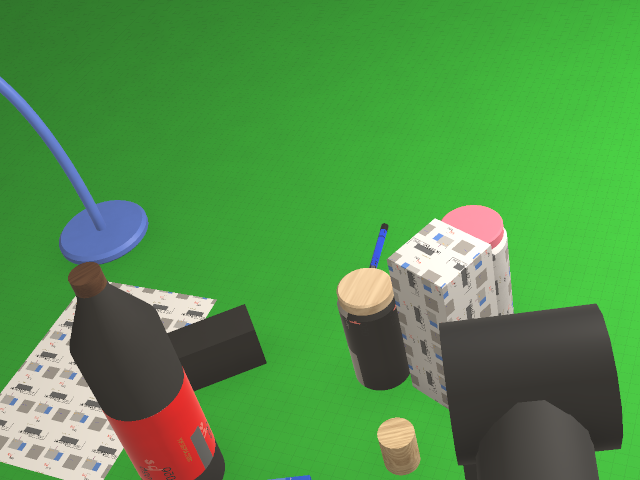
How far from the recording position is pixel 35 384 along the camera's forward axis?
3.810ft

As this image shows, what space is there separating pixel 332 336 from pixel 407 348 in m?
0.15

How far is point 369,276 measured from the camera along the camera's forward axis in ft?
3.23

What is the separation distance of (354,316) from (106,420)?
0.34 meters

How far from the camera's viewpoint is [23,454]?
1079 mm

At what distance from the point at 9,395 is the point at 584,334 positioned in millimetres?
834

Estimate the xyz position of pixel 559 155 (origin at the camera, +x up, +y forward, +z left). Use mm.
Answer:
(119, 1293, -338)

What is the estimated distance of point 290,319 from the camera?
45.58 inches

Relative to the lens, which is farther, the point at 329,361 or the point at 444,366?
the point at 329,361

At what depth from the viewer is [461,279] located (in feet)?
2.89

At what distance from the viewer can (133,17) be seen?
74.76 inches

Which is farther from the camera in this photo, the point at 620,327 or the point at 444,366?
the point at 620,327

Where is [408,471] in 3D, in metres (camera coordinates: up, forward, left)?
(-0.241, 0.953, -0.092)

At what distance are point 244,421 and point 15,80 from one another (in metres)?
1.04

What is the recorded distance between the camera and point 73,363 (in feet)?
3.86

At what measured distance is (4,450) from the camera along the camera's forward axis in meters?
1.09

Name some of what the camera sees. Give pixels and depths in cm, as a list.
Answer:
- cylinder [399,446]: 92.7 cm
- jar [372,328]: 96.9 cm
